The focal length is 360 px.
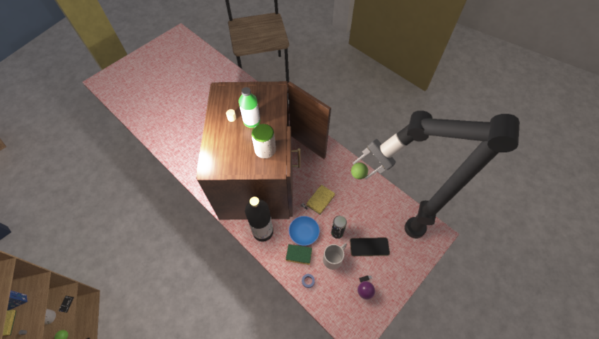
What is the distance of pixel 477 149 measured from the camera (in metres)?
0.954

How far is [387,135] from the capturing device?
2.881 meters

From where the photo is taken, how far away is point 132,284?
2317 millimetres

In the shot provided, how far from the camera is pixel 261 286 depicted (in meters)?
2.305

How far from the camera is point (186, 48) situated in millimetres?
2048

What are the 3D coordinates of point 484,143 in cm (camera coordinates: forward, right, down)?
(91.7, 47.9, -6.8)

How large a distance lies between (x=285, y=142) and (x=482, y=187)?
198.2 cm

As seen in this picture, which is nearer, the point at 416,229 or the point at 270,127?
the point at 270,127

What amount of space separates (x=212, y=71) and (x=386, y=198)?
1.160m

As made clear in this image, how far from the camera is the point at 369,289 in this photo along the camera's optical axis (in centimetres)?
131.6

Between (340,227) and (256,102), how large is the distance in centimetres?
56.5

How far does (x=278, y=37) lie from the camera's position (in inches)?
109.96

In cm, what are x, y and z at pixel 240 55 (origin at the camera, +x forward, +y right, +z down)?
(272.5, -45.3, -87.5)

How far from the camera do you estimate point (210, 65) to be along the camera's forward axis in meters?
1.980

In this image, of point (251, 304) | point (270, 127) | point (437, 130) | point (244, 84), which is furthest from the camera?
point (251, 304)

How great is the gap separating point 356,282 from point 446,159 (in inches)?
68.10

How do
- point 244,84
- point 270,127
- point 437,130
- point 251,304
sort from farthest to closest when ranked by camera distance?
point 251,304, point 244,84, point 270,127, point 437,130

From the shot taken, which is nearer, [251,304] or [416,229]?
[416,229]

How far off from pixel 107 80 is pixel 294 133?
1.091m

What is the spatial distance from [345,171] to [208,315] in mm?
1325

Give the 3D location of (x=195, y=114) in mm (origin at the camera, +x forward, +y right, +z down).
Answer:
(1811, -531, -283)

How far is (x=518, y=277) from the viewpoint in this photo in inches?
91.32

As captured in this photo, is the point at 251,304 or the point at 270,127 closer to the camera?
the point at 270,127
